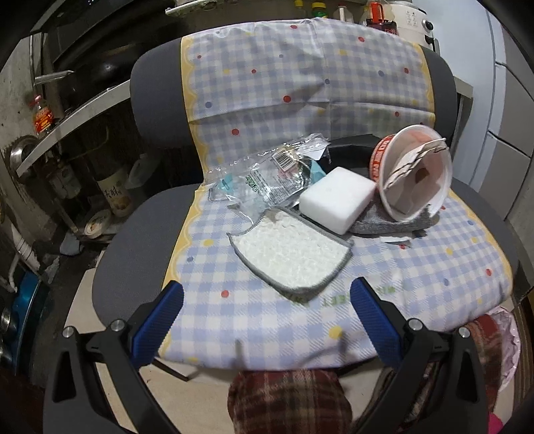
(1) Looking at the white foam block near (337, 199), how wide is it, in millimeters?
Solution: approximately 74 mm
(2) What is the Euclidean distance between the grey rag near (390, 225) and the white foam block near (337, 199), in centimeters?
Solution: approximately 8.4 cm
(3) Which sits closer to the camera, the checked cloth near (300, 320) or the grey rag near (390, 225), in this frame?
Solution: the checked cloth
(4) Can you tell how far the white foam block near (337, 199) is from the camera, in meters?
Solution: approximately 0.245 m
